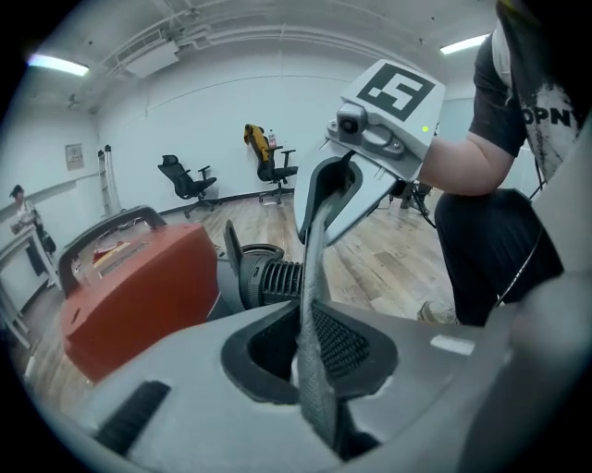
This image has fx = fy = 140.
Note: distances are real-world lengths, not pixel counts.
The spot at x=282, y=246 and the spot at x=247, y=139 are 6.3 ft apart.
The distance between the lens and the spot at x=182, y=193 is 5.8 ft.
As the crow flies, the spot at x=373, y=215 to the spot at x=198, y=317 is 4.8 ft.
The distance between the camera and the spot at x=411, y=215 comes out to 4.0 ft.
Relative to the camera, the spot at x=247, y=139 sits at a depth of 6.1 ft.
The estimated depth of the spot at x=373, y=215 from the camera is 4.2 ft.
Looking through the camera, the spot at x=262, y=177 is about 6.4 ft away.
